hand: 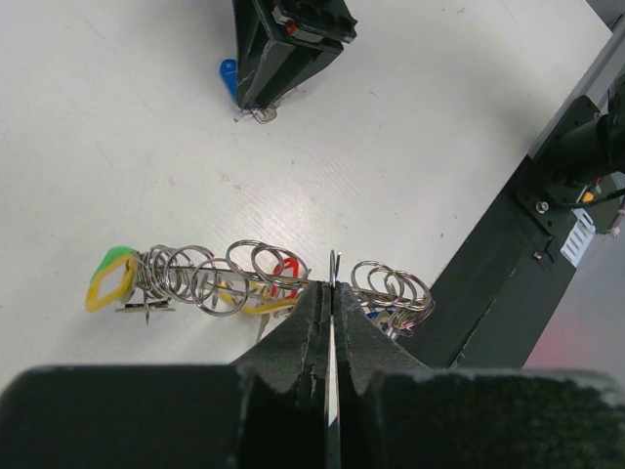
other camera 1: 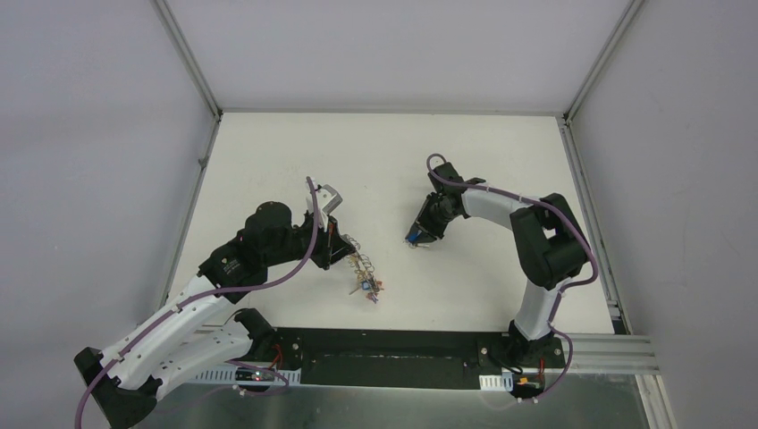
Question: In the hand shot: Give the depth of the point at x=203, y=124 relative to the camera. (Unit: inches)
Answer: 14.4 inches.

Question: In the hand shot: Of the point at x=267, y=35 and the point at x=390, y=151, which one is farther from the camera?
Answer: The point at x=390, y=151.

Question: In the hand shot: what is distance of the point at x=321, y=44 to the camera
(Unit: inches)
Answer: 12.3 inches.

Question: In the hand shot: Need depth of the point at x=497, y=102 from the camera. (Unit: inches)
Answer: 18.5 inches.

